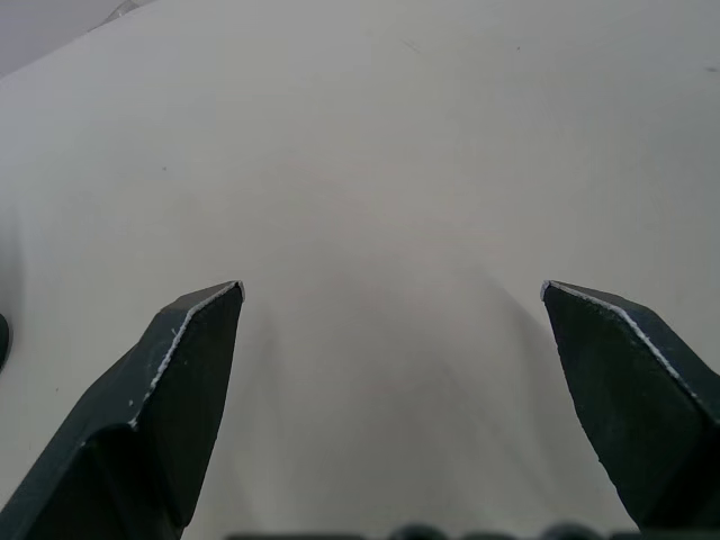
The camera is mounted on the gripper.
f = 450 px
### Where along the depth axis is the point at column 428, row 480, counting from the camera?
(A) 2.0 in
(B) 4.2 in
B

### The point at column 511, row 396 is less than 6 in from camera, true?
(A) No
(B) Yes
B

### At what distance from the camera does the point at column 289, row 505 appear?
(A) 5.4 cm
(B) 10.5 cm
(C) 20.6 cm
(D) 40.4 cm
B

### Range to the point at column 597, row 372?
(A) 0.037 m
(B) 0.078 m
B

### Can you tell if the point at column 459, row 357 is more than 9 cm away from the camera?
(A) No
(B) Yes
B

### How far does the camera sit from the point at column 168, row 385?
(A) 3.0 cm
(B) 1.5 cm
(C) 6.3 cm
C

